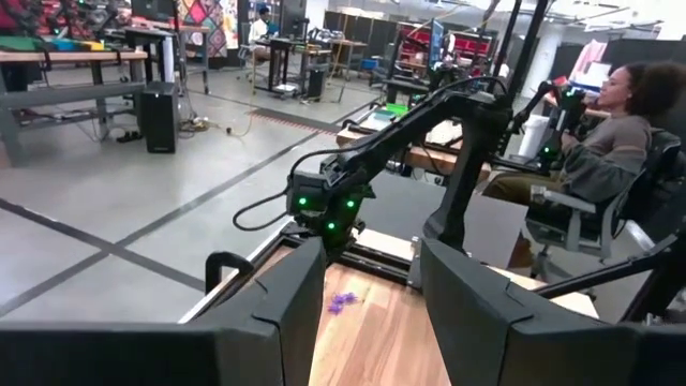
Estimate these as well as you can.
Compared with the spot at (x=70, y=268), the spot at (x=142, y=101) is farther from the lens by 1.3 metres.
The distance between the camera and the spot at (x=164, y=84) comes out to 3.4 metres.
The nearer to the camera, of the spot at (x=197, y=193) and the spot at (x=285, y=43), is the spot at (x=197, y=193).
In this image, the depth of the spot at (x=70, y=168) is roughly 2.8 metres.
